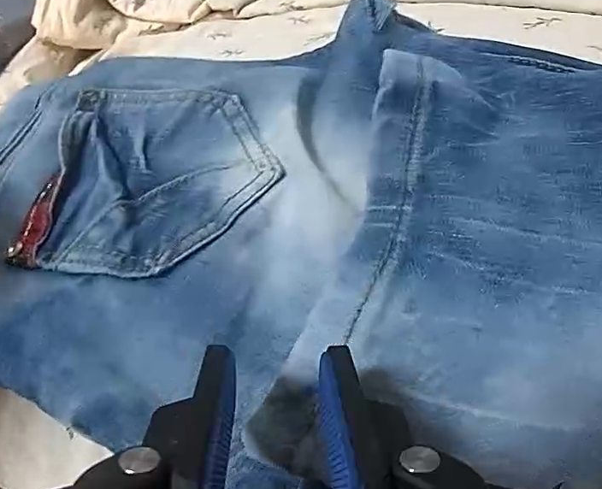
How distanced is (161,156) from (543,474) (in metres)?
0.189

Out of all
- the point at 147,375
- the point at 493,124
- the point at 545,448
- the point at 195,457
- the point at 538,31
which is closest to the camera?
the point at 195,457

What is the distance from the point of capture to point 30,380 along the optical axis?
6.10 inches

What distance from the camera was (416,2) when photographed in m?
0.335

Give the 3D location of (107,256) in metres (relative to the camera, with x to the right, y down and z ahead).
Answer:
(-0.073, 0.005, 0.189)

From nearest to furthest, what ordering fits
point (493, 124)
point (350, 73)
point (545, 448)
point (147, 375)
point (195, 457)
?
point (195, 457) < point (545, 448) < point (147, 375) < point (493, 124) < point (350, 73)

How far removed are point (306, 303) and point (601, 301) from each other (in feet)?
0.298

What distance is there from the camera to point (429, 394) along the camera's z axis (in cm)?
13.5

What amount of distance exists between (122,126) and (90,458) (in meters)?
0.153

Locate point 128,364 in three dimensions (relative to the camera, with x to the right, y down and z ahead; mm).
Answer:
(-54, 39, 158)

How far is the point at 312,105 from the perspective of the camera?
223 millimetres

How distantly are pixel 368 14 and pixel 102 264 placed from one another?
6.38 inches

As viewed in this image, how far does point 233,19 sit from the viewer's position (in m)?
0.421

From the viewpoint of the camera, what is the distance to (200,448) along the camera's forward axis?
3.43 inches

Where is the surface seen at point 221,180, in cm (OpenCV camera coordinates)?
(-3.1, -2.5, 20.6)

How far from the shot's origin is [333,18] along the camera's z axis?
13.83 inches

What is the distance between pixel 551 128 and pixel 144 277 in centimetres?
15.5

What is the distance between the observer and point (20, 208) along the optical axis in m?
0.217

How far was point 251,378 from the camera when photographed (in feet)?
0.506

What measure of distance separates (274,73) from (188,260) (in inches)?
4.29

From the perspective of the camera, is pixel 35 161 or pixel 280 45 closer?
pixel 35 161

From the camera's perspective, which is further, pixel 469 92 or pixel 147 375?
pixel 469 92

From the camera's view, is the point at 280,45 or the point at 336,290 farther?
the point at 280,45
